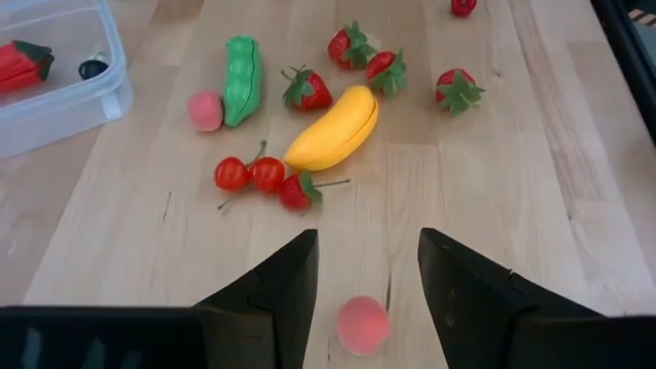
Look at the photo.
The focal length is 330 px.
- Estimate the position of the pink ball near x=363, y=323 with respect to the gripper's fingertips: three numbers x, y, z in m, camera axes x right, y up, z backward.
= (0.008, -0.059, -0.081)
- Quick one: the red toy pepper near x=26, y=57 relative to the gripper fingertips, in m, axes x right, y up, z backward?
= (-0.259, 0.125, -0.159)
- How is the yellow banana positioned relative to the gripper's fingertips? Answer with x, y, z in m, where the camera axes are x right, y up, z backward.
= (-0.010, 0.054, -0.129)
